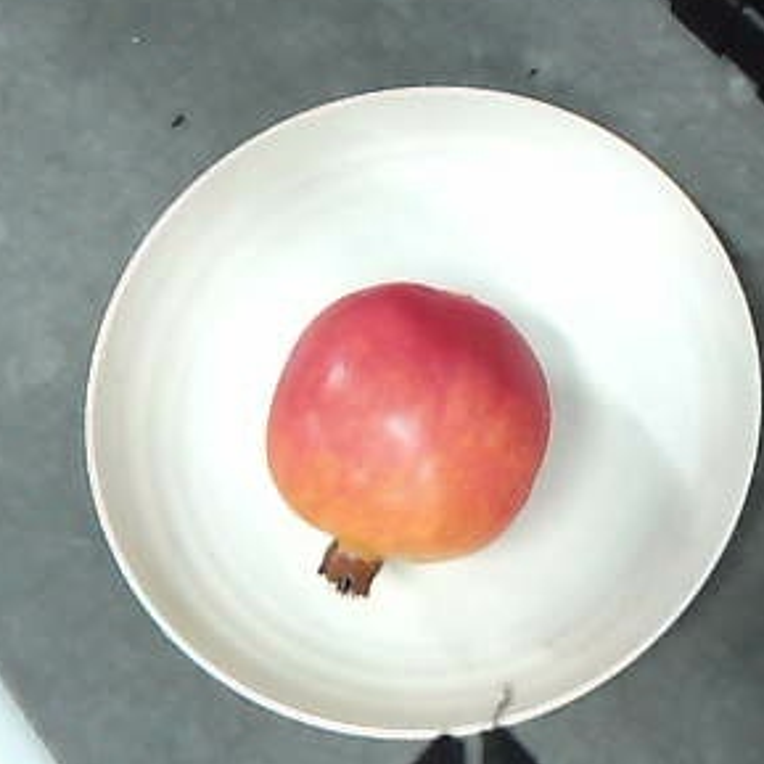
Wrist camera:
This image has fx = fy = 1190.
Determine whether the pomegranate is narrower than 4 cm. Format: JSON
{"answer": false}
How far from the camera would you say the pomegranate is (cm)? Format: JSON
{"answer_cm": 30.1}
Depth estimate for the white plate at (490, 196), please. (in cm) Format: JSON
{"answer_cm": 38.9}
